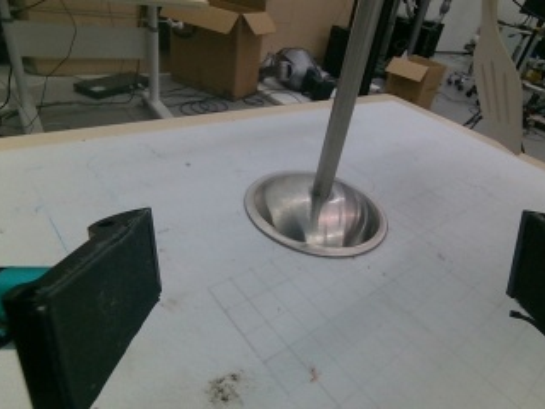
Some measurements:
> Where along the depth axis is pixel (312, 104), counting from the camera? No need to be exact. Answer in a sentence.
The camera sees pixel (312, 104) at a depth of 0.7 m.
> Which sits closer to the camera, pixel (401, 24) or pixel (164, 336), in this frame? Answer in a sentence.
From the camera's viewpoint, the closer of pixel (401, 24) and pixel (164, 336) is pixel (164, 336).
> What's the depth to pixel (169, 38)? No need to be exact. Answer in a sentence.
Pixel (169, 38) lies at roughly 2.4 m from the camera.
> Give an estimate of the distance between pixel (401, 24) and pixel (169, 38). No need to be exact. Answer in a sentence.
The distance of pixel (401, 24) from pixel (169, 38) is about 2.2 m.
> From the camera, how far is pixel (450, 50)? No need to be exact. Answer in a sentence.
From the lens, pixel (450, 50) is about 3.8 m away.
